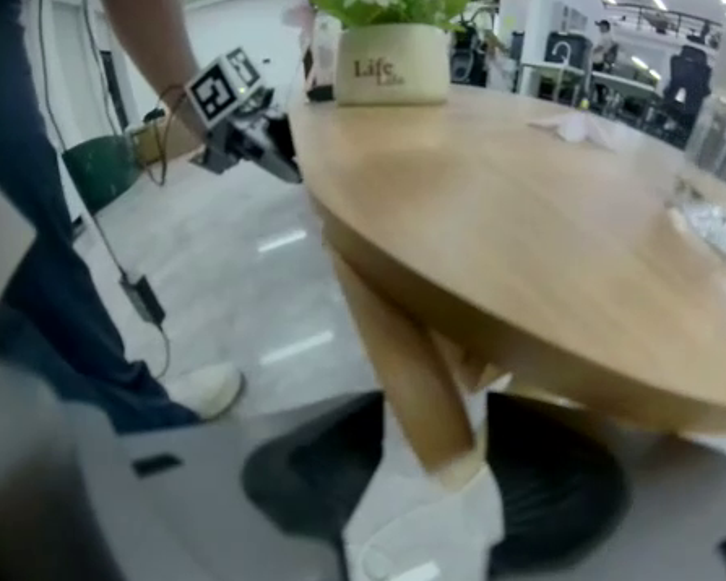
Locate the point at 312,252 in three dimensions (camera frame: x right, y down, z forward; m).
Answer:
(-0.173, -0.128, 0.848)

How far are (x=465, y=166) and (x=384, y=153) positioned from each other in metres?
0.038

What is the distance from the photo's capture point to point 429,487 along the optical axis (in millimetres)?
348

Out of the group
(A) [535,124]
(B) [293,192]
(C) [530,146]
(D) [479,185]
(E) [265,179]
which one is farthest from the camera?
(E) [265,179]

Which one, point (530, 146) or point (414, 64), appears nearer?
point (530, 146)

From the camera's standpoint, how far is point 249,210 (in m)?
1.186

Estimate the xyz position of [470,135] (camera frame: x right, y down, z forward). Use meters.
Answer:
(0.057, -0.089, 0.114)

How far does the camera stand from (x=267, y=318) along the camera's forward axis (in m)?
0.676

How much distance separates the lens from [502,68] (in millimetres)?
2286

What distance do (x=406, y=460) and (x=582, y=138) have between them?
508mm

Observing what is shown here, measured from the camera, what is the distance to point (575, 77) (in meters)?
1.590

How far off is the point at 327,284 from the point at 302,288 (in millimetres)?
73

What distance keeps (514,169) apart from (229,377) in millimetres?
636

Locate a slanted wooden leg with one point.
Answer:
[395,339]

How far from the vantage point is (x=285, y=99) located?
15.503ft

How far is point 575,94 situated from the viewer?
1.755 metres

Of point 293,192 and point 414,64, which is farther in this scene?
point 293,192

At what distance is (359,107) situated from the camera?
8.18 inches
